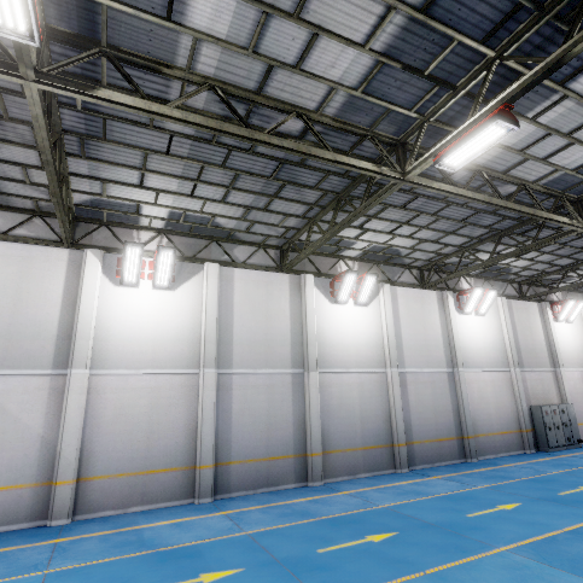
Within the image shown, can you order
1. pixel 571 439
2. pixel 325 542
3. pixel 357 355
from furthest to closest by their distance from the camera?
pixel 571 439, pixel 357 355, pixel 325 542

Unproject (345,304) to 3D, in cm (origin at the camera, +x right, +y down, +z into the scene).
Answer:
(240, 57, 1679)

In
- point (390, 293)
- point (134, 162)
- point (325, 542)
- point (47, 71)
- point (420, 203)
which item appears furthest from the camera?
point (390, 293)

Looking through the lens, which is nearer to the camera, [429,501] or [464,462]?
[429,501]

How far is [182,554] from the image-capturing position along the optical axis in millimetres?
8263

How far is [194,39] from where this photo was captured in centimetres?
676

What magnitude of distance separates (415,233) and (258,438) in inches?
383

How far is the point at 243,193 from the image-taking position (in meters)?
12.0

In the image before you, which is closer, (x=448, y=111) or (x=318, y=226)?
(x=448, y=111)

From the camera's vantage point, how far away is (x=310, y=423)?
47.6 feet

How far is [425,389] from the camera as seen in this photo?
57.1 feet

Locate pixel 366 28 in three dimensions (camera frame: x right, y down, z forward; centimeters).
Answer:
(132, -462, 663)

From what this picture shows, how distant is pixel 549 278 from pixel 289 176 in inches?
736

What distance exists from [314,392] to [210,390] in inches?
156

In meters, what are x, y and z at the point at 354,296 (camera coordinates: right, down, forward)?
(2.82, 0.20, 17.09)

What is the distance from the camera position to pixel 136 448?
12.2 meters

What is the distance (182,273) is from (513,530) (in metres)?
12.1

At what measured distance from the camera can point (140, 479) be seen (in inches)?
475

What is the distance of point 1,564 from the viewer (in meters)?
8.31

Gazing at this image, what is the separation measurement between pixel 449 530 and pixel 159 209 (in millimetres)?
12112

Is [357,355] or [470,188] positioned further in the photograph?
[357,355]

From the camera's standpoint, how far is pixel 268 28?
663 cm

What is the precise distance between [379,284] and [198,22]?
13228 millimetres
